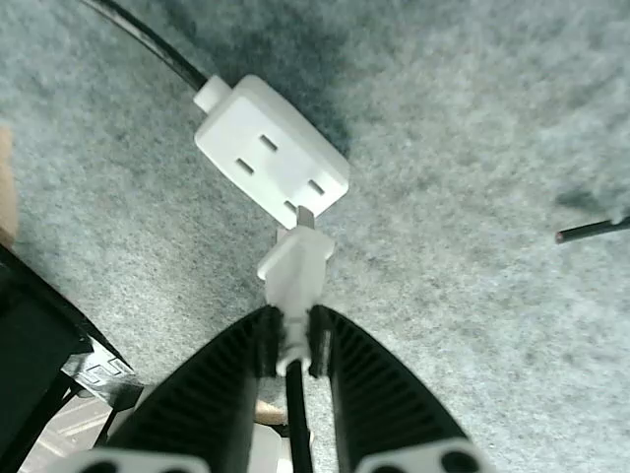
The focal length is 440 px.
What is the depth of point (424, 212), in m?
0.173
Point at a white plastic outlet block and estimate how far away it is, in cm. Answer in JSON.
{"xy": [254, 135], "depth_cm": 14.3}
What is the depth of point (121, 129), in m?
0.162
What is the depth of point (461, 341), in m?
0.212
